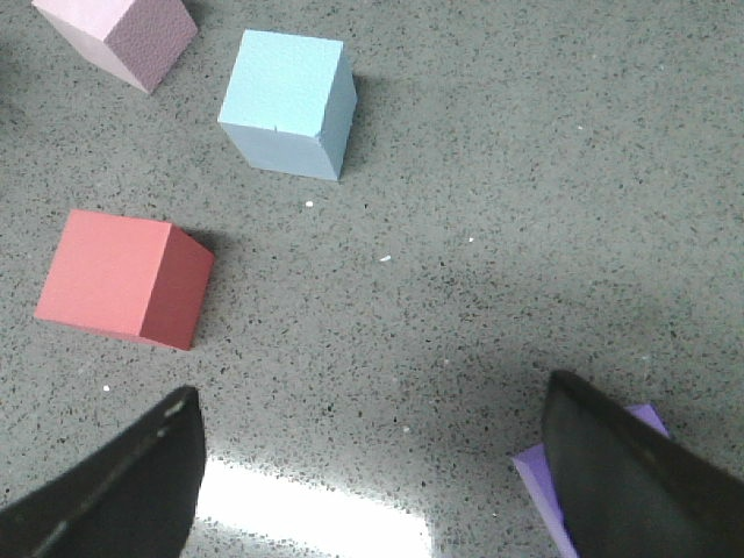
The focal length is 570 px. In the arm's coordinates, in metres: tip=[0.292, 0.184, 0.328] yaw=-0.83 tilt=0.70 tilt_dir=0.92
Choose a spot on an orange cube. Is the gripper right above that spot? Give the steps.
Orange cube: pixel (128, 278)
Spot straight below the gripper: (440, 447)
Offset right in the picture ≈ -0.152 m
Offset up in the picture ≈ 0.086 m
Picture right, in the arm's axes = (cos(yaw), sin(yaw)) = (cos(-0.83), sin(-0.83)) = (0.675, -0.738)
Picture up, in the arm's axes = (-sin(yaw), cos(yaw)) = (0.738, 0.675)
Move = offset right × picture right + offset up × picture up = -0.152 × (0.675, -0.738) + 0.086 × (0.738, 0.675) = (-0.039, 0.170) m
Goal = tip + move = (0.292, 0.184) + (-0.039, 0.170) = (0.253, 0.354) m
Length of the move = √((-0.039)² + 0.170²) = 0.174 m
Lined up (within 0.02 m)? 0.174 ≥ 0.02, so no
